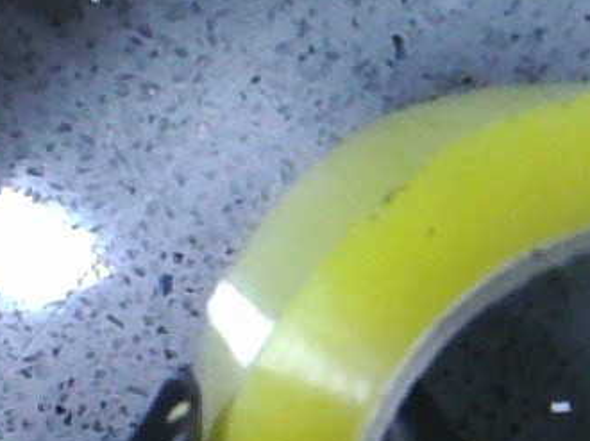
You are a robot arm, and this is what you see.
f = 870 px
From where the camera stands, is point (308, 386) or point (192, 227) closer?

point (308, 386)

From where the camera stands, is point (229, 393) or point (528, 68) closer?

point (229, 393)

How far does the camera sit from point (211, 416)?

103 millimeters

How far are point (192, 227) and point (229, 393) from each other?

72 millimeters

Point (387, 272) is how far from the camera?

90 millimeters

